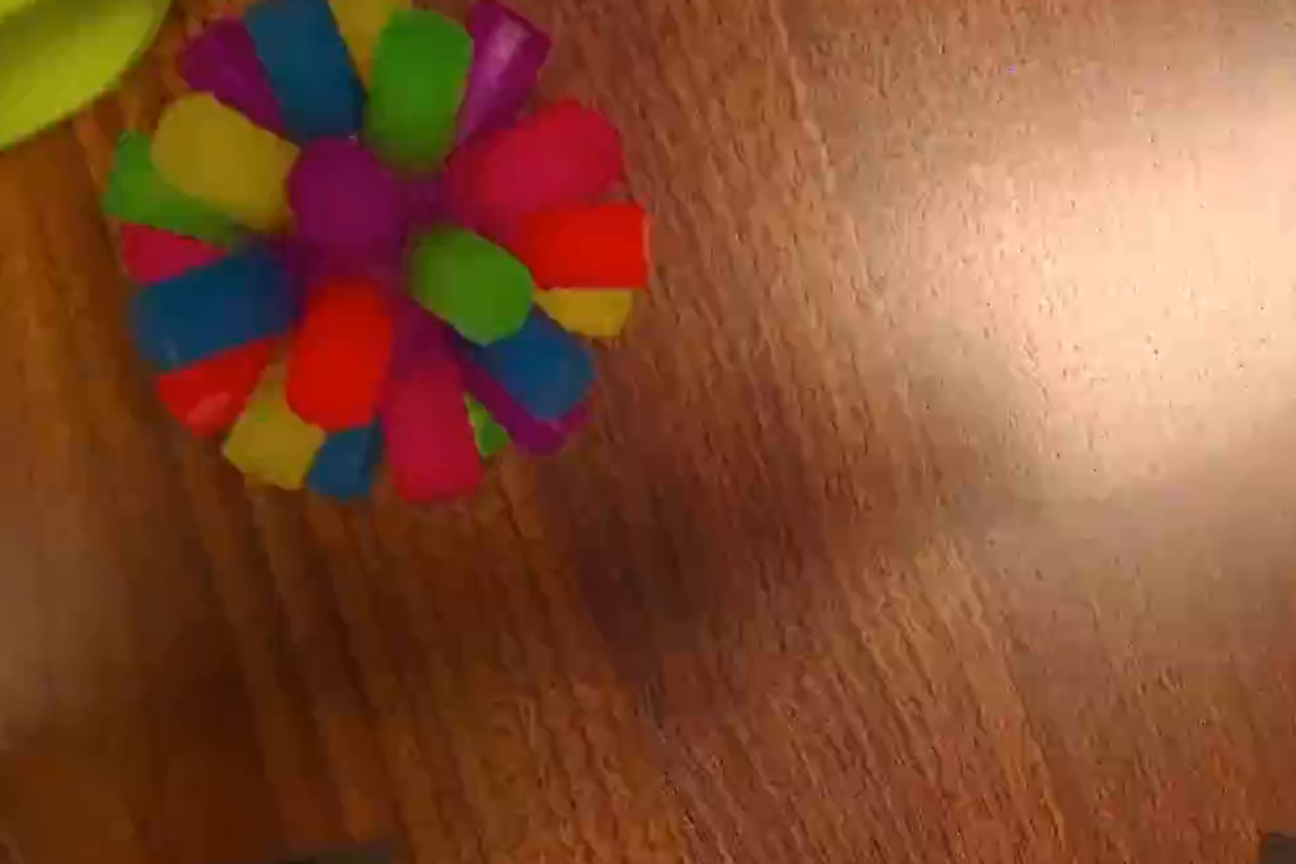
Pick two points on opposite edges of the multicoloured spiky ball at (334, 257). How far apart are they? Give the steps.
Actual size ≈ 6.6 cm
Edges: (133, 329), (621, 156)
Size in the image = √((621 − 133)² + (329 − 156)²) = 518 px
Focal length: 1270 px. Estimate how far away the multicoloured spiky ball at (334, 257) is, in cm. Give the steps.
Depth = focal length × actual size ÷ size in the image = 1270 × 6.6 ÷ 518 = 16.2 cm
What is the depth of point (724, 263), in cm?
21.6
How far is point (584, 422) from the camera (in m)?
0.221
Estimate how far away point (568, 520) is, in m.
0.224
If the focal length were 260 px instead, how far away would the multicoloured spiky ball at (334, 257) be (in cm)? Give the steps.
Depth = focal length × actual size ÷ size in the image = 260 × 6.6 ÷ 518 = 3.3 cm
